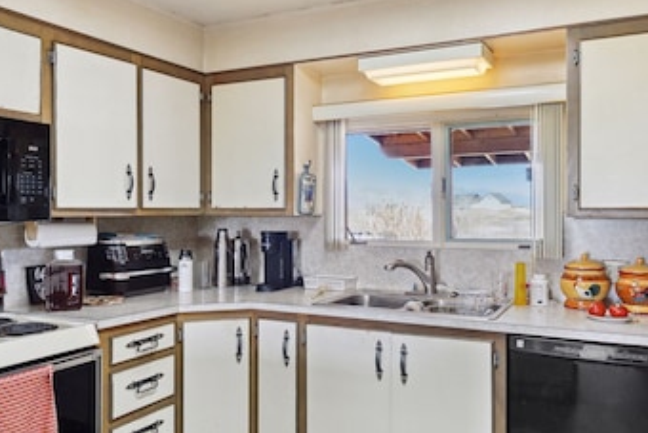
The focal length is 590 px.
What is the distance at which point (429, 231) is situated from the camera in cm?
324

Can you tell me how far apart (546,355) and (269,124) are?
1877 mm

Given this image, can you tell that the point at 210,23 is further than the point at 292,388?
Yes

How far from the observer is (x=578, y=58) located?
2.54 metres

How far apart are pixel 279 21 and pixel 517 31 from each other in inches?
51.6

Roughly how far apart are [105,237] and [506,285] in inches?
82.1

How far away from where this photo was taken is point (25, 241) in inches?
112

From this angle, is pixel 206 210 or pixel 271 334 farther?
pixel 206 210

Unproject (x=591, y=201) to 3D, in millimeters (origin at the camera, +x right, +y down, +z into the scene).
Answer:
(1162, -67, 2526)

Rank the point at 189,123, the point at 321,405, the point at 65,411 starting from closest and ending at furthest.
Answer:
the point at 65,411 → the point at 321,405 → the point at 189,123

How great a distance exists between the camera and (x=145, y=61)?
3.11 meters

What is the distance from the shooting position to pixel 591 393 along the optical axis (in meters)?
2.20

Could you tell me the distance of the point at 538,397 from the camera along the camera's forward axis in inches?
90.5

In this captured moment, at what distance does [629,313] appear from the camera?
2491 millimetres

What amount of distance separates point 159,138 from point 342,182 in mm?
1045

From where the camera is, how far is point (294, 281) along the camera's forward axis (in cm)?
349

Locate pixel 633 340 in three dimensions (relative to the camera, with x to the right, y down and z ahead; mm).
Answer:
(1132, 451, 2136)

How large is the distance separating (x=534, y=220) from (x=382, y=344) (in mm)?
999

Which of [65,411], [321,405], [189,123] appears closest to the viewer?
[65,411]

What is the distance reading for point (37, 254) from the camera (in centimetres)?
292

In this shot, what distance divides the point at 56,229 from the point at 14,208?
0.36 m

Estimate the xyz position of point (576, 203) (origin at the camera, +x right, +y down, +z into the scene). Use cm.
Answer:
(111, -6, 256)
